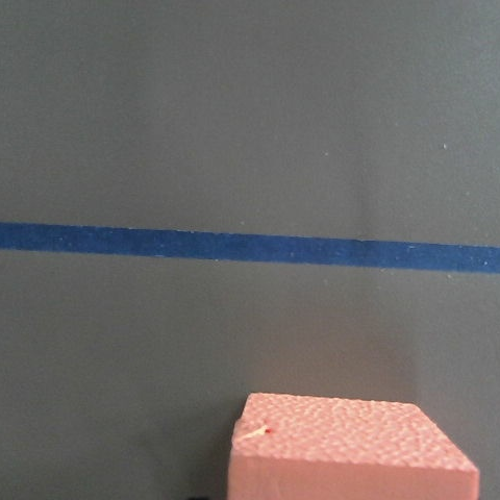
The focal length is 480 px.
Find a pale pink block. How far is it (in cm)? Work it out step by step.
Pixel: (301, 447)
Edge pixels: (232, 446), (455, 446)
Size in pixels = 455 - 232 = 223 px
Physical size: about 6.1 cm
Depth = focal length * physical size / size in pixels = 480 * 6.1 / 223 = 13.1 cm
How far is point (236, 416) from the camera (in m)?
0.172
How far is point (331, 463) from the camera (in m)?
0.114
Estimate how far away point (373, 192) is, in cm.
17.7
